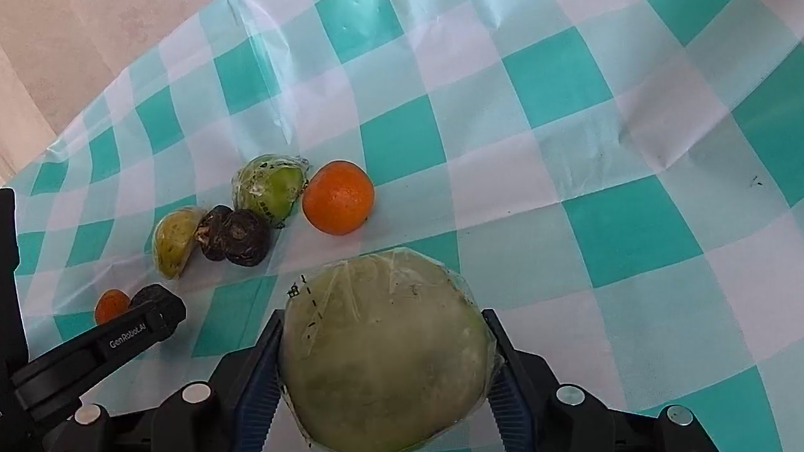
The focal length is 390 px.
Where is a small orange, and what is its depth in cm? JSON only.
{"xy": [337, 201], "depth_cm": 22.3}
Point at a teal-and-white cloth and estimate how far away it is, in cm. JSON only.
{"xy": [610, 96], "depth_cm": 19.8}
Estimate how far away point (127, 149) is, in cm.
36.0
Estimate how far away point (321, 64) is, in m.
0.294
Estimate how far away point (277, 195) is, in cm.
27.2
